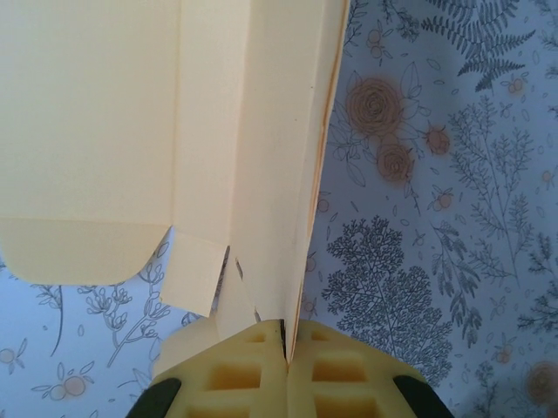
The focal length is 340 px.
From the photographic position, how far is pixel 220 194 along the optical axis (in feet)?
0.671

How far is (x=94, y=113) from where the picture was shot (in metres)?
0.184

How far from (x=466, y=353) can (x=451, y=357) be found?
1.5cm

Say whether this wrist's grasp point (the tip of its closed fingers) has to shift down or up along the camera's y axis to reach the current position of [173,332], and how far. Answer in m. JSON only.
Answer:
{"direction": "down", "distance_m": 0.045}

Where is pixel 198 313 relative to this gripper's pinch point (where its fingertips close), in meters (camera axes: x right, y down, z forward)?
(-0.055, 0.032, 0.125)

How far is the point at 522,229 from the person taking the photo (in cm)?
27.6

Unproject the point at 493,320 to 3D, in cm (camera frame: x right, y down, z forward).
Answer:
(17.5, 9.3, 27.8)

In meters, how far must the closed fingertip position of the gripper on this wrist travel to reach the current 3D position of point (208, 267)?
0.127

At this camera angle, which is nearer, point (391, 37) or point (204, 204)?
point (204, 204)

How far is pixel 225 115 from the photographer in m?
0.196

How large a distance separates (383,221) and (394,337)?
9.0 centimetres

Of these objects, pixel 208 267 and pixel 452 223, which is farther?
pixel 452 223

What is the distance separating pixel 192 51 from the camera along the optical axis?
188 mm

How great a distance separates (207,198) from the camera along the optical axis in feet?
0.673

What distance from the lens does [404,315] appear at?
258 mm

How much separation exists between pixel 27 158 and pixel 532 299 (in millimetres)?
378

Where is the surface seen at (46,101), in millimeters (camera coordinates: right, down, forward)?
(-124, -57, 178)

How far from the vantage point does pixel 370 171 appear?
242mm

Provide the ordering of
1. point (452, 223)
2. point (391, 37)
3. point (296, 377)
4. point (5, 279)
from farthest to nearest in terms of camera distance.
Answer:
1. point (452, 223)
2. point (391, 37)
3. point (5, 279)
4. point (296, 377)

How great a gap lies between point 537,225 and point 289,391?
303 mm

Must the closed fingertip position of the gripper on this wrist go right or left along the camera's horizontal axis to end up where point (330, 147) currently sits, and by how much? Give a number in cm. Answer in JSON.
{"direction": "right", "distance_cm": 3.2}

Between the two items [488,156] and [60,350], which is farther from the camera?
[488,156]

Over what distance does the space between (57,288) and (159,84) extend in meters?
0.136

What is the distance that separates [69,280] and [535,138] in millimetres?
353

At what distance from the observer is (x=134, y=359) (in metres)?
0.216

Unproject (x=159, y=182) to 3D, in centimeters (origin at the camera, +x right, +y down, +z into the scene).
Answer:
(-7.2, -1.6, 20.0)

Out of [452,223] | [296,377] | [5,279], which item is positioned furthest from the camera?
[452,223]
